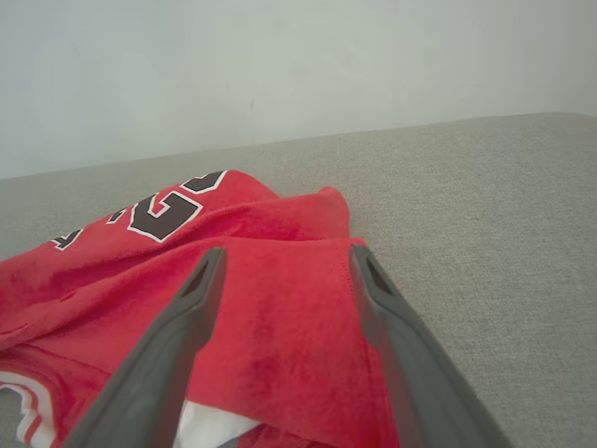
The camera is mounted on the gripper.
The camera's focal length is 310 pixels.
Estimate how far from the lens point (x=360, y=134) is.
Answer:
It's about 402 mm away.
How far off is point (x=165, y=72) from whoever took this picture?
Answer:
It's roughly 530 mm from the lens.
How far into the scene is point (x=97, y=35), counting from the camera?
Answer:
Somewhere near 501 mm.
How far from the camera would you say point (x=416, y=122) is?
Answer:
545 mm or so.
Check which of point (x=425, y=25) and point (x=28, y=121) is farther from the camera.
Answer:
Probably point (x=28, y=121).
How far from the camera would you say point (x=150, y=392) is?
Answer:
The depth is 59 mm.
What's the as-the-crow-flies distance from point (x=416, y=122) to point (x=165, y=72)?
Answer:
About 441 mm, straight-line.
